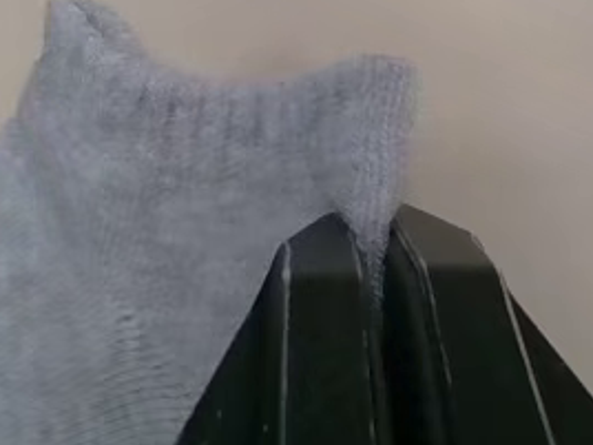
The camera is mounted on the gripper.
depth of point 25,291	12.1 cm
camera-to-point 186,313 distance	10.7 cm
straight-line distance point 25,291 to point 202,118	3.7 cm
camera depth of point 58,350	11.6 cm
